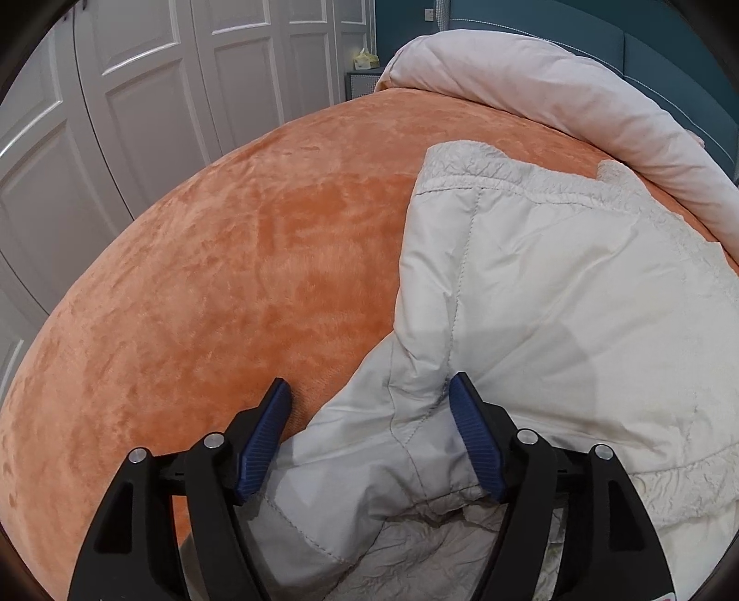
viewer distance to pixel (x=565, y=389): 90 mm
pixel (x=578, y=125) z-depth: 384 mm
pixel (x=208, y=263) depth estimate: 160 mm
larger camera distance pixel (x=288, y=328) or pixel (x=500, y=305): pixel (x=288, y=328)
